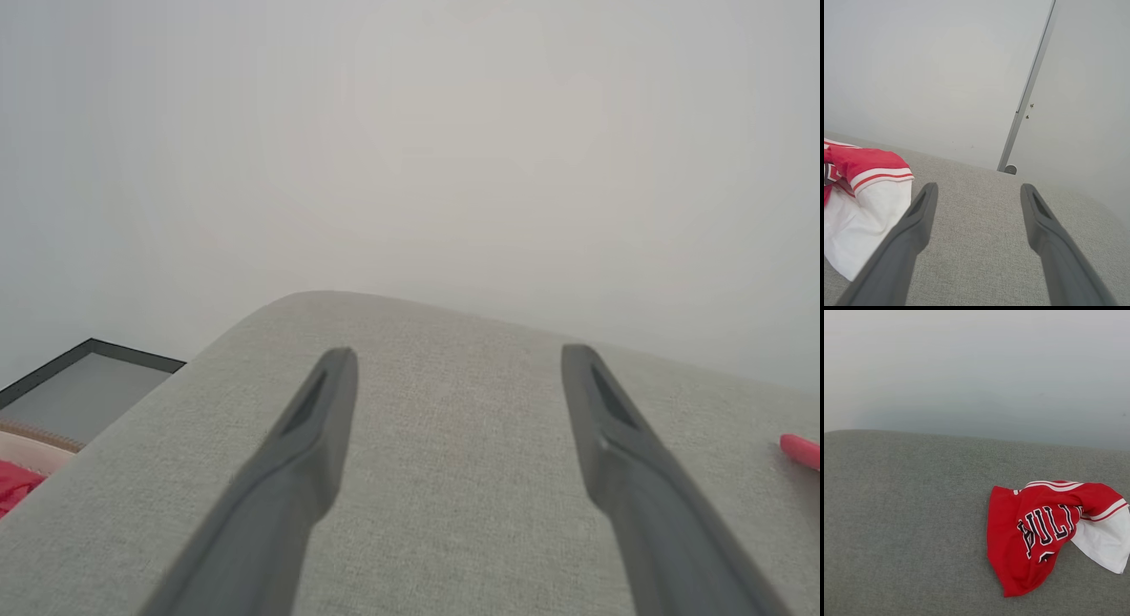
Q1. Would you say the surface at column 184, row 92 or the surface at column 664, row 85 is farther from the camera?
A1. the surface at column 184, row 92

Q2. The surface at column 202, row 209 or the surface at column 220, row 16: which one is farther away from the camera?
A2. the surface at column 202, row 209

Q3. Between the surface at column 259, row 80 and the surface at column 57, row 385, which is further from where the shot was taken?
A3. the surface at column 57, row 385

